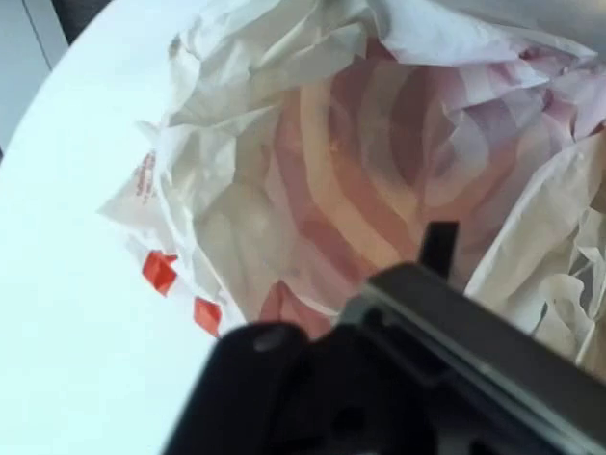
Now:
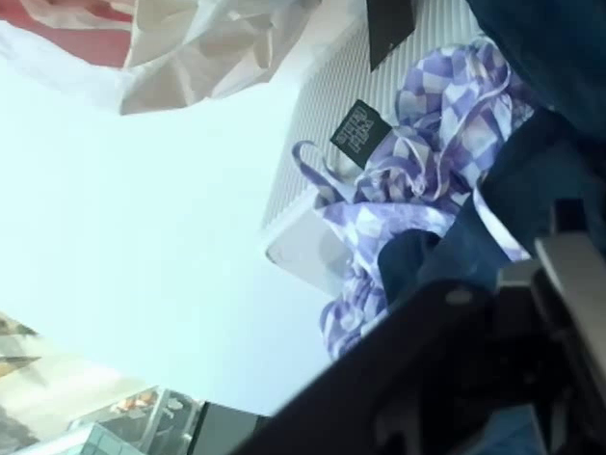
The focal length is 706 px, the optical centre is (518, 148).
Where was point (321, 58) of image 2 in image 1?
hidden
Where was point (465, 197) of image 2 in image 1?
out of view
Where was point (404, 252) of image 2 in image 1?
out of view
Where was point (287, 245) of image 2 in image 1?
out of view
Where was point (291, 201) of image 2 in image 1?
out of view
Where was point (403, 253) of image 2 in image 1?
out of view
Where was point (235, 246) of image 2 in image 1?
out of view
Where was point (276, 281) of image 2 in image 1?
out of view
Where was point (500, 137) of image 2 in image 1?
out of view
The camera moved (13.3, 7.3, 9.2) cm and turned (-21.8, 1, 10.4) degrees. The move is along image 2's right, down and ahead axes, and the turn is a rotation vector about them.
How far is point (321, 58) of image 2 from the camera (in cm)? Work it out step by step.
Same point in image 1: hidden, so can't triangulate
Depth by eye ≈ 51.8 cm
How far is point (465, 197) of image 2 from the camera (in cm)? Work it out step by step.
Same point in image 1: out of view, so can't triangulate
Depth by eye ≈ 31.8 cm
